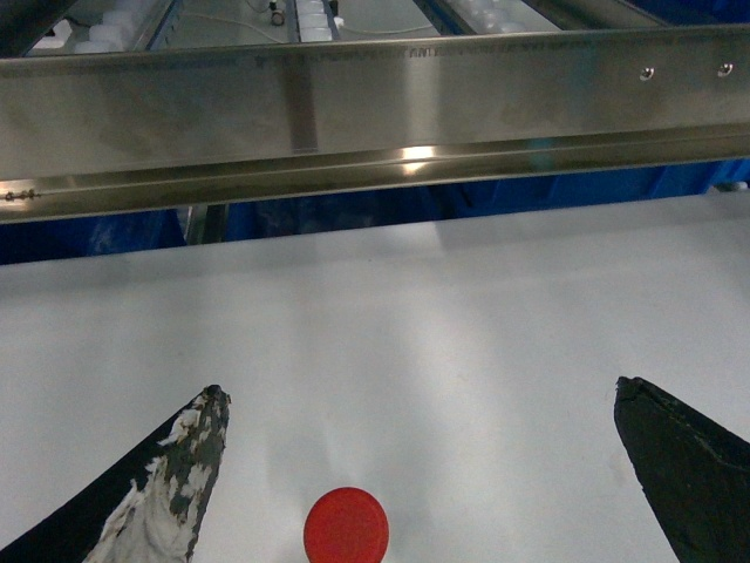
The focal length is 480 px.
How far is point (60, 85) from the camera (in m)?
0.242
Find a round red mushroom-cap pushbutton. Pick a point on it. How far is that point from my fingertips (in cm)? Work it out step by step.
Where the fingertips would meet: pixel (428, 399), depth: about 10.0 cm
Round red mushroom-cap pushbutton: pixel (347, 522), depth: about 20.8 cm
Ahead = object depth - fingertip depth = 20.8 - 10.0 = 10.8 cm
Right of the fingertips: about -2.6 cm
Down from the fingertips: about 7.8 cm
Distance = sqrt(ahead^2 + right^2 + down^2) = sqrt(10.8^2 + (-2.6)^2 + 7.8^2) = 13.6 cm
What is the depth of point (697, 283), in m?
0.403
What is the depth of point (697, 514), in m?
0.080
